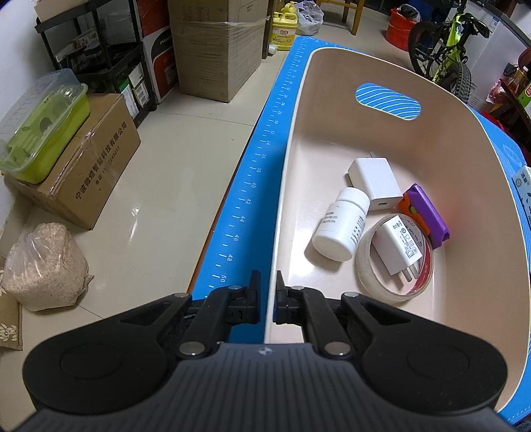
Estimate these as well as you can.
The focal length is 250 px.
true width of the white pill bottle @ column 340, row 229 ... 4 cm
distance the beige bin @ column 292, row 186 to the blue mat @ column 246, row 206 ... 5 cm
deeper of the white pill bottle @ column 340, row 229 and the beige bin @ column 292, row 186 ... the beige bin
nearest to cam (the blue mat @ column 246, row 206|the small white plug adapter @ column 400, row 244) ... the small white plug adapter
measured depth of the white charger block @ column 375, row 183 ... 23 cm
